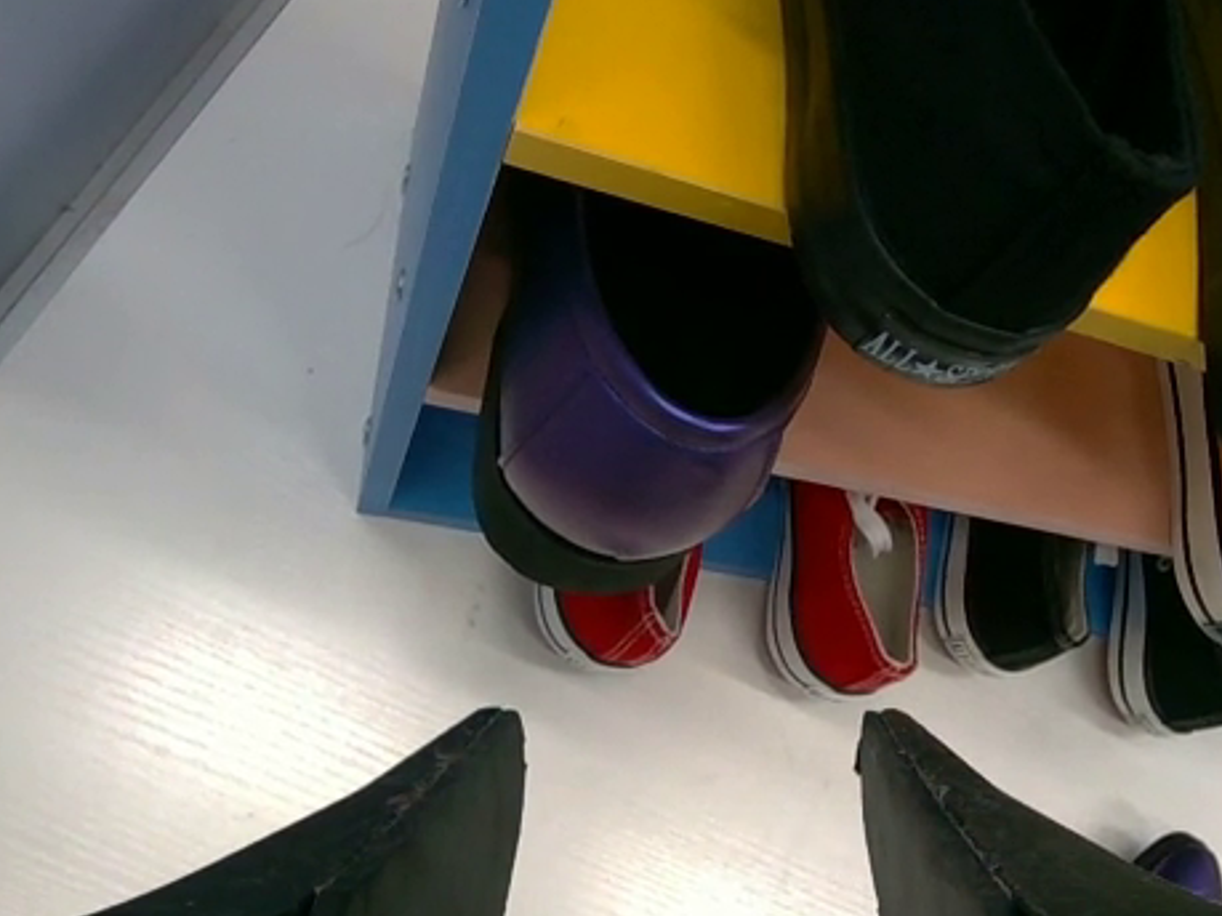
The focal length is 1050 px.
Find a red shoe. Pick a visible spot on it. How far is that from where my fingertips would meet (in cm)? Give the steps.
Where the fingertips would meet: at (690, 725), depth ~ 14.9 cm
Red shoe: at (850, 563), depth ~ 45.6 cm
Forward = object depth - fingertip depth = 45.6 - 14.9 = 30.7 cm
Right of the fingertips ~ 5.8 cm
Down from the fingertips ~ -3.7 cm
Straight-line distance = sqrt(forward**2 + right**2 + down**2) = sqrt(30.7**2 + 5.8**2 + (-3.7)**2) = 31.5 cm
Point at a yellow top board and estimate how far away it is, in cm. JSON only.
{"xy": [656, 83], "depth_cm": 22.4}
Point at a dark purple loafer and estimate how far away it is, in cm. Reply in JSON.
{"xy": [656, 350], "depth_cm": 25.4}
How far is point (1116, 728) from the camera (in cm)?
58.7
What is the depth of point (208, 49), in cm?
47.1
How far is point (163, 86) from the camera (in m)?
0.461
